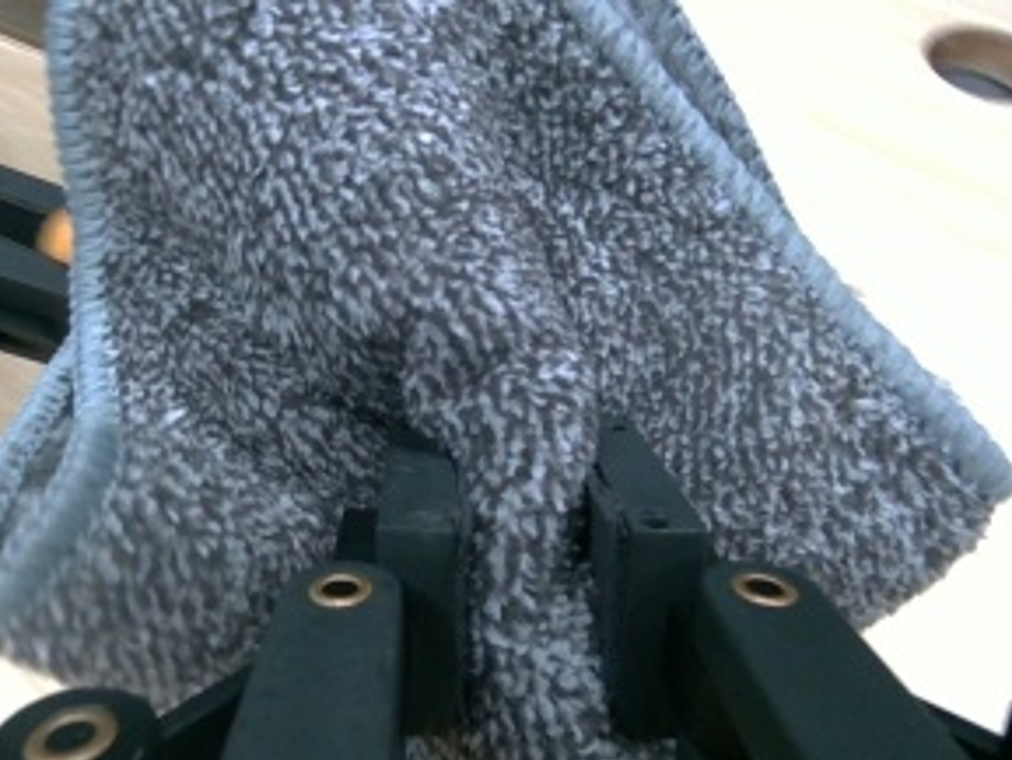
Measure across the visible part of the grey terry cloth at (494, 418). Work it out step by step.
Real span: about 13.2 cm
Edges: (19, 418), (968, 418)
Span in pixels = 968 - 19 = 949 px
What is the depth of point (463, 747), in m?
0.08
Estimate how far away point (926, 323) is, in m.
0.23
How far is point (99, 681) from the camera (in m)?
0.10
